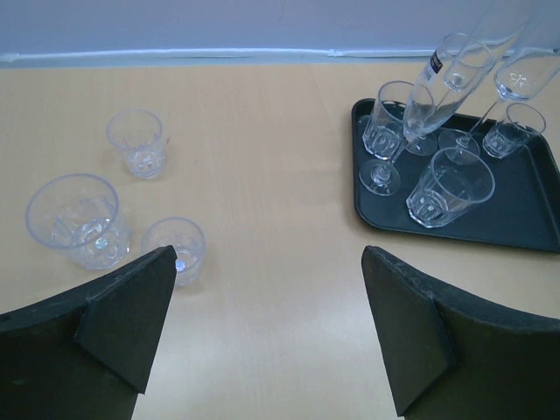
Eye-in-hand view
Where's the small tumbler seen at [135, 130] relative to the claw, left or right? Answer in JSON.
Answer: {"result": "left"}
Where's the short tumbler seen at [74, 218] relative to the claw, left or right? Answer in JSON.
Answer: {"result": "left"}
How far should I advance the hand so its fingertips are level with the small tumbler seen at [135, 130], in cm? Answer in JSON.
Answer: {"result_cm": 28.5}
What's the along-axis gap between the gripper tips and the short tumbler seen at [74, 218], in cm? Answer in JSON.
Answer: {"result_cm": 17.1}
